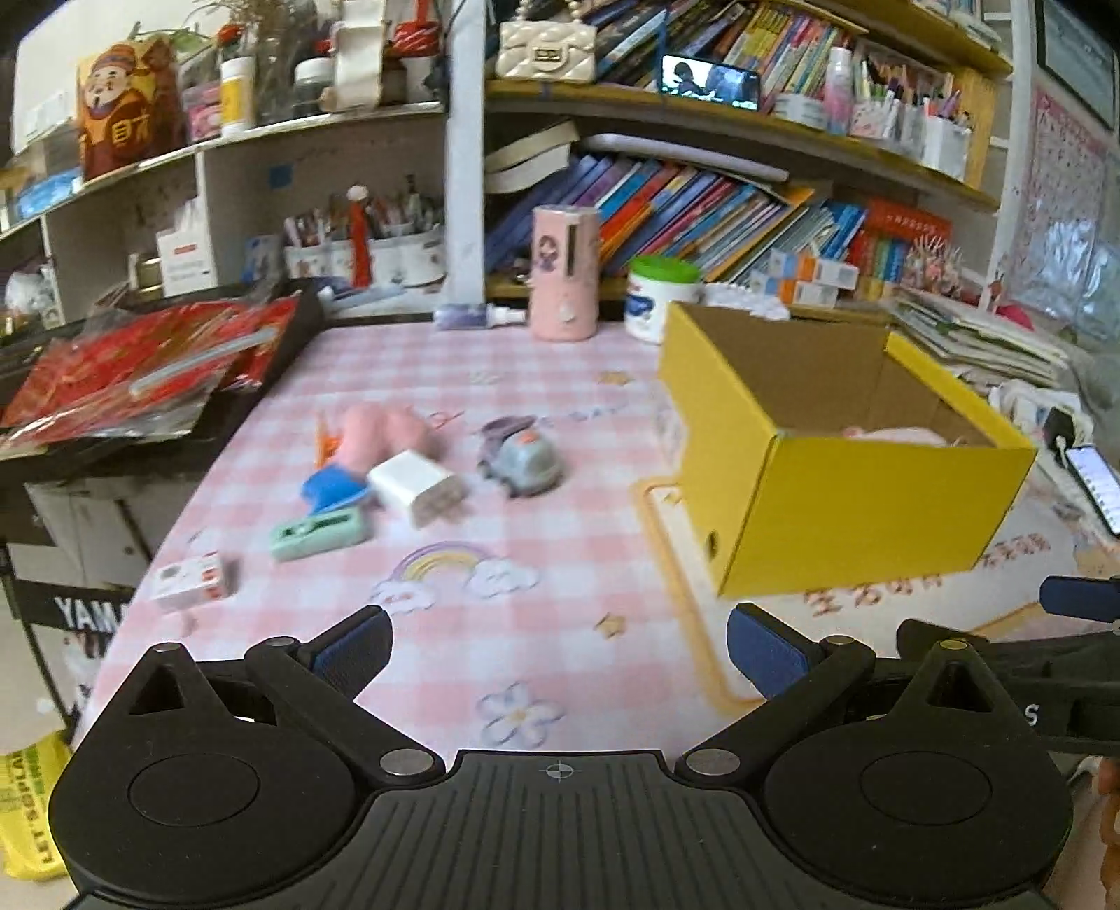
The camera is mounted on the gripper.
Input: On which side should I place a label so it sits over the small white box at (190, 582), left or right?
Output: left
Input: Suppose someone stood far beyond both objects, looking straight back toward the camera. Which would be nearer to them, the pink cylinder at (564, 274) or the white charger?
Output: the pink cylinder
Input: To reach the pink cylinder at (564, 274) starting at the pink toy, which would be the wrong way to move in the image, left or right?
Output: left
